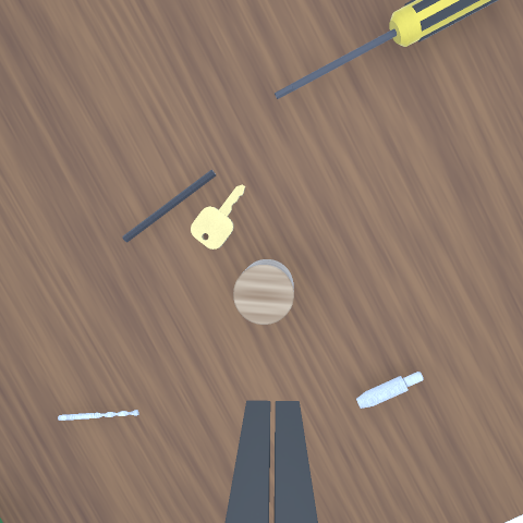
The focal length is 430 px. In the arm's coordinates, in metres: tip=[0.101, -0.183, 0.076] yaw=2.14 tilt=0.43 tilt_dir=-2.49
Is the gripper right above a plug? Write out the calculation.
Plug: at (388, 390)
Going straight down, the gripper lands at: (282, 315)
Error right in the picture ~ 0.061 m
Error up in the picture ~ -0.048 m
Picture right, in the arm's axes = (cos(yaw), sin(yaw)) = (cos(2.14), sin(2.14)) = (-0.539, 0.842)
Picture up, in the arm's axes = (-sin(yaw), cos(yaw)) = (-0.842, -0.539)
Move = error right * picture right + error up * picture up = 0.061 * (-0.539, 0.842) + (-0.048) * (-0.842, -0.539) = (0.008, 0.077) m
New position = tip + move = (0.101, -0.183) + (0.008, 0.077) = (0.109, -0.106) m
Length of the move = sqrt(0.008**2 + 0.077**2) = 0.077 m
Lined up (within 0.02 m)? 0.077 >= 0.02, so no
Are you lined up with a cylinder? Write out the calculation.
Cylinder: at (264, 292)
Going straight down, the gripper lands at: (282, 315)
Error right in the picture ~ -0.010 m
Error up in the picture ~ 0.011 m
Picture right, in the arm's axes = (cos(yaw), sin(yaw)) = (cos(2.14), sin(2.14)) = (-0.539, 0.842)
Picture up, in the arm's axes = (-sin(yaw), cos(yaw)) = (-0.842, -0.539)
Move = error right * picture right + error up * picture up = -0.010 * (-0.539, 0.842) + 0.011 * (-0.842, -0.539) = (-0.004, -0.014) m
New position = tip + move = (0.101, -0.183) + (-0.004, -0.014) = (0.097, -0.197) m
Length of the move = sqrt((-0.004)**2 + (-0.014)**2) = 0.015 m
Lined up (within 0.02 m)? 0.015 < 0.02, so yes
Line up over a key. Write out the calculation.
Key: at (216, 221)
Going straight down, the gripper lands at: (282, 315)
Error right in the picture ~ -0.039 m
Error up in the picture ~ 0.046 m
Picture right, in the arm's axes = (cos(yaw), sin(yaw)) = (cos(2.14), sin(2.14)) = (-0.539, 0.842)
Picture up, in the arm's axes = (-sin(yaw), cos(yaw)) = (-0.842, -0.539)
Move = error right * picture right + error up * picture up = -0.039 * (-0.539, 0.842) + 0.046 * (-0.842, -0.539) = (-0.018, -0.058) m
New position = tip + move = (0.101, -0.183) + (-0.018, -0.058) = (0.083, -0.241) m
Length of the move = sqrt((-0.018)**2 + (-0.058)**2) = 0.061 m
Lined up before moving (within 0.02 m)? 0.061 >= 0.02, so no
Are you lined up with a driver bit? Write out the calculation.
Driver bit: at (169, 206)
Going straight down, the gripper lands at: (282, 315)
Error right in the picture ~ -0.067 m
Error up in the picture ~ 0.056 m
Picture right, in the arm's axes = (cos(yaw), sin(yaw)) = (cos(2.14), sin(2.14)) = (-0.539, 0.842)
Picture up, in the arm's axes = (-sin(yaw), cos(yaw)) = (-0.842, -0.539)
Move = error right * picture right + error up * picture up = -0.067 * (-0.539, 0.842) + 0.056 * (-0.842, -0.539) = (-0.011, -0.087) m
New position = tip + move = (0.101, -0.183) + (-0.011, -0.087) = (0.090, -0.270) m
Length of the move = sqrt((-0.011)**2 + (-0.087)**2) = 0.088 m
Lined up (within 0.02 m)? 0.088 >= 0.02, so no
